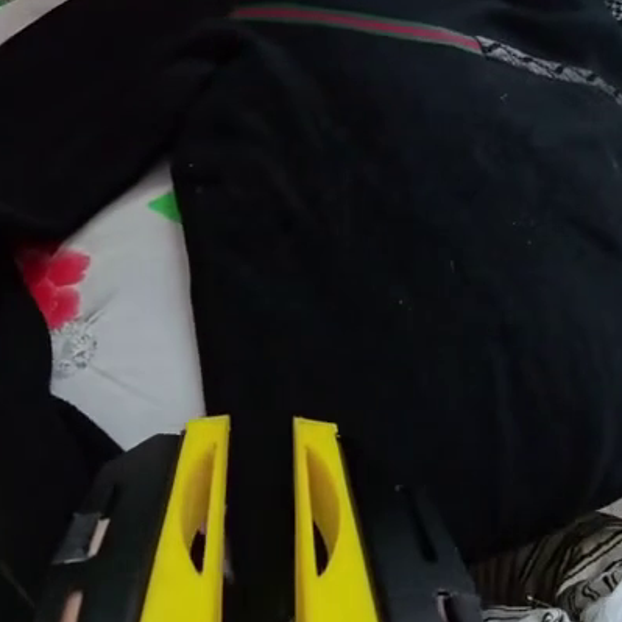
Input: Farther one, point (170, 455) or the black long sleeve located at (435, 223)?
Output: black long sleeve located at (435, 223)
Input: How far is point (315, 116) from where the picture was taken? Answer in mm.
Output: 258
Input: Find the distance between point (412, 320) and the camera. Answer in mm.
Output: 230
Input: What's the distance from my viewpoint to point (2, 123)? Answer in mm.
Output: 218
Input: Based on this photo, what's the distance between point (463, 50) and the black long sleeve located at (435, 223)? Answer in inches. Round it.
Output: 8
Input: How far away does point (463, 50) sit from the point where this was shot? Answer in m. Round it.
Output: 0.34
